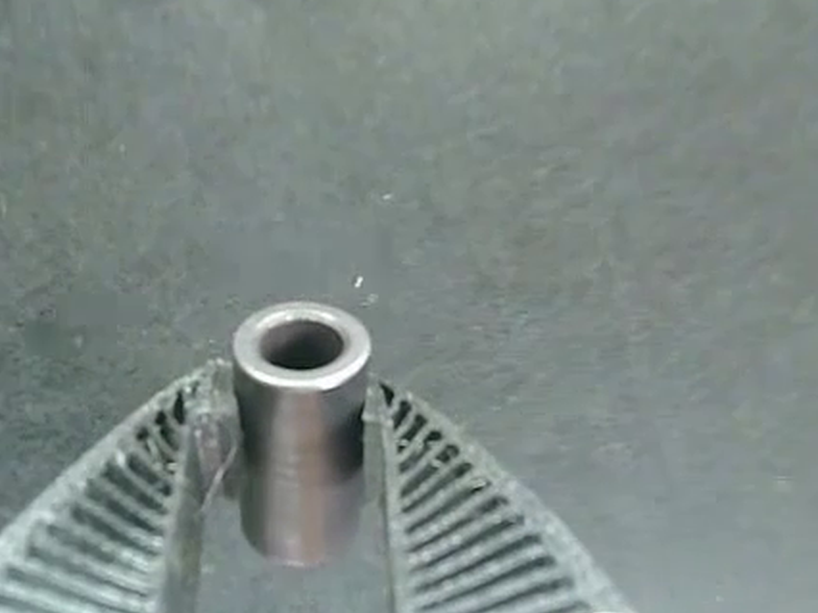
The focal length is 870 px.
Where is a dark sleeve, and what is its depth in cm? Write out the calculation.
Position in the image: (298, 456)
Opposite edges: (302, 302), (302, 565)
Apparent size = 565 - 302 = 263 px
Real size ≈ 4.0 cm
Distance = focal length * real size / apparent size = 870 * 4.0 / 263 = 13.2 cm
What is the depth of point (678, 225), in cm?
19.8
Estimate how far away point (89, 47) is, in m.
0.18
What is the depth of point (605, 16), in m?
0.21
